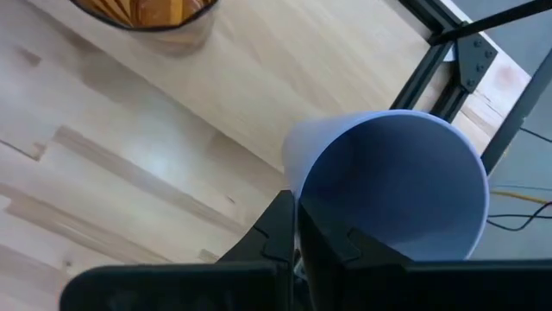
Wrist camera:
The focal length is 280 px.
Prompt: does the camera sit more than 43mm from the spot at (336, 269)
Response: yes

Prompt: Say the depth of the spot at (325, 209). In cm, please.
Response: 8.9cm

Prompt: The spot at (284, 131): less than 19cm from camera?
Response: no

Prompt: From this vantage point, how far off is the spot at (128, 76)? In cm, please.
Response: 27.9cm

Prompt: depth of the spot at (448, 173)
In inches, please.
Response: 4.9in

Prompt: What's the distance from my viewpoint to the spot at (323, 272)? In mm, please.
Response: 74mm

